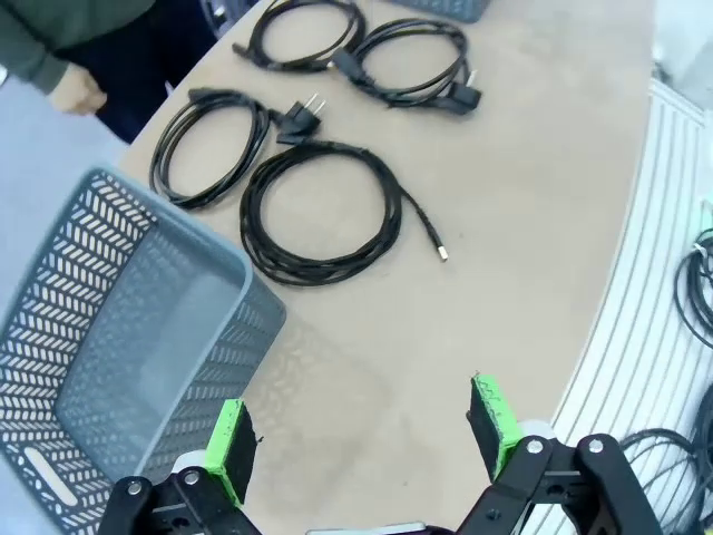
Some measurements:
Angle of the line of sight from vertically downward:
17°
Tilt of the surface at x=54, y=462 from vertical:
2°
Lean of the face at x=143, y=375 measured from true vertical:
89°
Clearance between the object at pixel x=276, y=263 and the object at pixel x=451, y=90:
6.9 centimetres
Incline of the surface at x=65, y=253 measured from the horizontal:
89°
